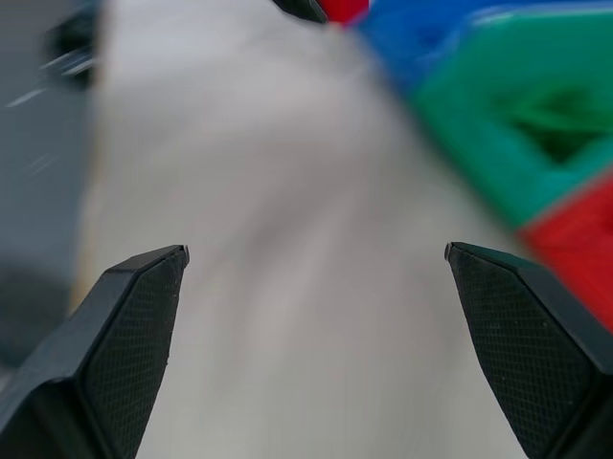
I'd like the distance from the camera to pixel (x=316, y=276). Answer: 18.4 centimeters.
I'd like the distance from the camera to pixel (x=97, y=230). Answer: 19.8 centimeters.
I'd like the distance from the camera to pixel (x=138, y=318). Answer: 7.0 centimeters.
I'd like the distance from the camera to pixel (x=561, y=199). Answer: 17.0 centimeters.
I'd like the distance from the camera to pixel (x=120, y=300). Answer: 6.6 centimeters.
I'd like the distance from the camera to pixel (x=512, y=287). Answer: 7.3 centimeters.
